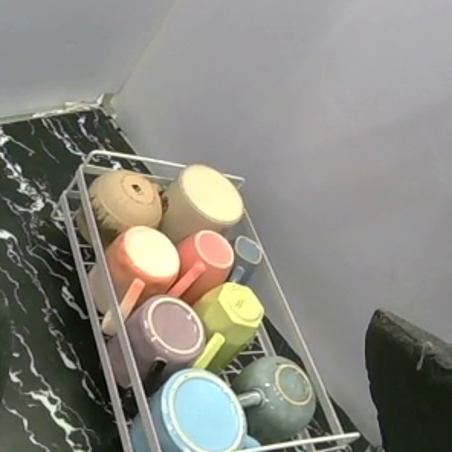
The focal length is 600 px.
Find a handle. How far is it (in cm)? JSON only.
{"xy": [136, 287], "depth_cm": 67.0}
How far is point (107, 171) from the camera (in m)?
0.771
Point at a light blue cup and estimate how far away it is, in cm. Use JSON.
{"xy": [197, 413], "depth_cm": 59.8}
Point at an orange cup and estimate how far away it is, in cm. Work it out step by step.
Pixel: (205, 252)
Edge pixels: (196, 300), (210, 231)
Size in the image = sqrt((210 - 196)^2 + (300 - 231)^2) = 70 px
True size ≈ 8.7 cm
Depth = focal length * true size / size in the image = 600 * 8.7 / 70 = 74.6 cm
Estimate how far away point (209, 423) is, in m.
0.598
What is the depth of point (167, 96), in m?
1.024
